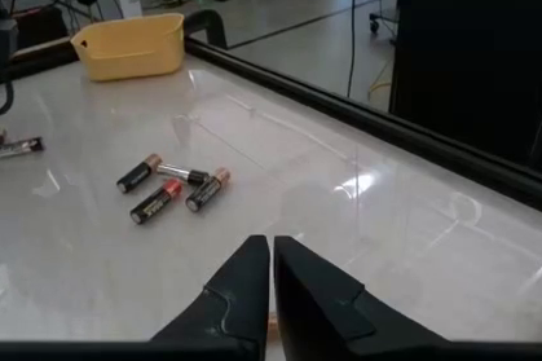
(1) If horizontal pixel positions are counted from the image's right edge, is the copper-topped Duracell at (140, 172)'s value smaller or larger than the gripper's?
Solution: larger
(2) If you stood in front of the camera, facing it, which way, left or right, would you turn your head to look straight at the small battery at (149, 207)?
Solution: right
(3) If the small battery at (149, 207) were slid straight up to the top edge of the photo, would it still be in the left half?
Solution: yes
